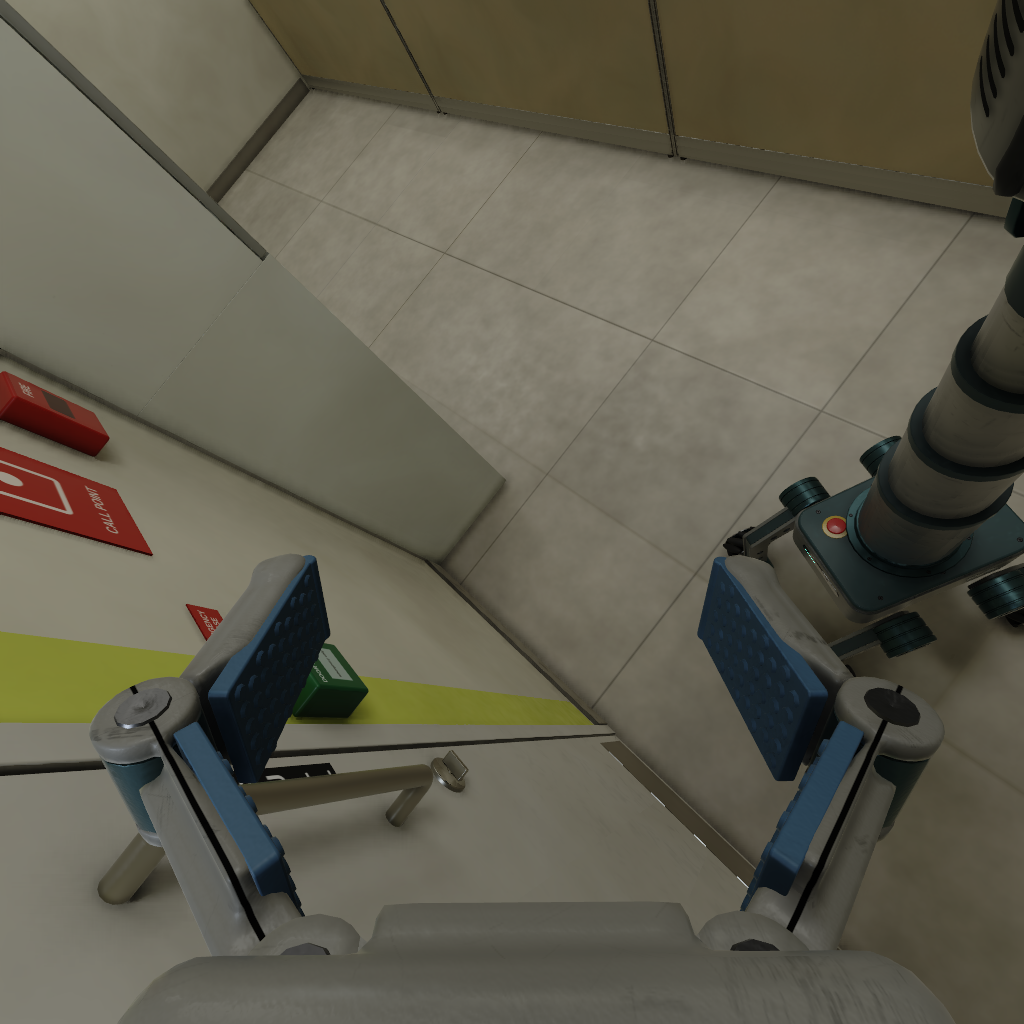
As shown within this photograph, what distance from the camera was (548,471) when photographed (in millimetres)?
1841

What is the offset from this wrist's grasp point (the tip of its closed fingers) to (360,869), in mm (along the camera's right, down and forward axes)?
(-114, 247, 261)

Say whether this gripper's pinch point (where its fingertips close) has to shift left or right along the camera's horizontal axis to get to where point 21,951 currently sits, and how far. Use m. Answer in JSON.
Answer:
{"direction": "left", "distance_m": 0.210}

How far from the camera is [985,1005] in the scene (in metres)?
1.022

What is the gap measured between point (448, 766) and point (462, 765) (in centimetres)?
1.8

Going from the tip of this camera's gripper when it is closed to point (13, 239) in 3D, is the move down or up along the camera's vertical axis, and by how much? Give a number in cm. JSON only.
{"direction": "up", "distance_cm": 40.9}

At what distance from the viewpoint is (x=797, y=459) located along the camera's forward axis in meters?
1.516

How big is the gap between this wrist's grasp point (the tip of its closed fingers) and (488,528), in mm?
1728

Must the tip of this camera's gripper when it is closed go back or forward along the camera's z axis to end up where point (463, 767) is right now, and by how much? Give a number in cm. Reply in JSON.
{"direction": "forward", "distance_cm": 46.8}

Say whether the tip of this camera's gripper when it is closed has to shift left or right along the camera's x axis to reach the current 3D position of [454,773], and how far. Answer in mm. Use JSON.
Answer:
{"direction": "left", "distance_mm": 67}

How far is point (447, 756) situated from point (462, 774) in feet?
0.090

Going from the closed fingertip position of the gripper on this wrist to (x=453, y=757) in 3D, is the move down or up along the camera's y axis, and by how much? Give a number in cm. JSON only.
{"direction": "down", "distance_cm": 26.3}

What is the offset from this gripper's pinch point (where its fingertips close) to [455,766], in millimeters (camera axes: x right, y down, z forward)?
(-66, 271, 472)

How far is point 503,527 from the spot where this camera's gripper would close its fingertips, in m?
1.703

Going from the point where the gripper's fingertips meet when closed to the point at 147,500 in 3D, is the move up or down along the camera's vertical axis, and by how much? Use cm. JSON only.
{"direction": "up", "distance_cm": 3.6}

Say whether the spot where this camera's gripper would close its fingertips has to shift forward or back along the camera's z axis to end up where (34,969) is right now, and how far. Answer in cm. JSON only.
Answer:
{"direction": "forward", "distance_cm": 8.8}

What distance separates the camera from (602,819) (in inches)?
32.62

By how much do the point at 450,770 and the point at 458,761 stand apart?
1.4 cm

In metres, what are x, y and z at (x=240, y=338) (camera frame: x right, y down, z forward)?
(-0.530, -0.338, 1.030)

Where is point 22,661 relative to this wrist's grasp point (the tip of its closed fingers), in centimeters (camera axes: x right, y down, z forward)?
(-33.1, 8.0, 22.1)
